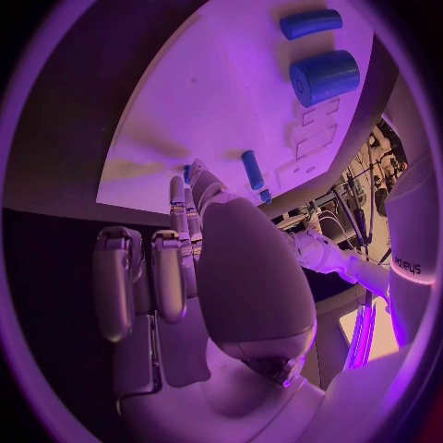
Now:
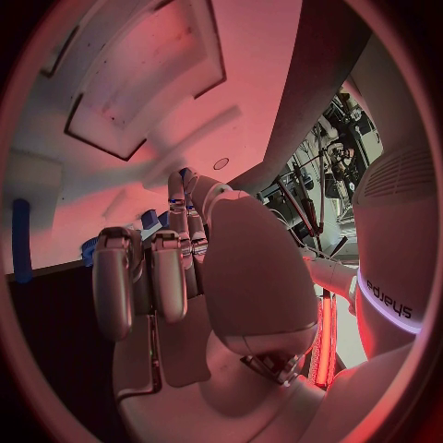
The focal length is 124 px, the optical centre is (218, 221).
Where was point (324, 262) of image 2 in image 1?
[368, 264]
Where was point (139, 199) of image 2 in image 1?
[268, 182]
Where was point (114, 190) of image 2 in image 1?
[266, 173]
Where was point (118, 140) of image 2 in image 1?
[298, 154]
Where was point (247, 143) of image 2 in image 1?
[323, 160]
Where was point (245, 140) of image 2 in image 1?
[323, 159]
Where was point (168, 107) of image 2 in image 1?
[313, 149]
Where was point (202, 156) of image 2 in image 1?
[305, 165]
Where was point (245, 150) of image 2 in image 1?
[321, 164]
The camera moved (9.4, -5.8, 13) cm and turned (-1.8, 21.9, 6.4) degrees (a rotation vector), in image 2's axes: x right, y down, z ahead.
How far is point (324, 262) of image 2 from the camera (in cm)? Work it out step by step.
In image 1: (368, 264)
Lens distortion: too large to triangulate
Depth by eye ≈ 37.1 cm
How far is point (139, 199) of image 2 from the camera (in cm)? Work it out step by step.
In image 1: (268, 182)
Lens distortion: too large to triangulate
Depth by eye ≈ 13.1 cm
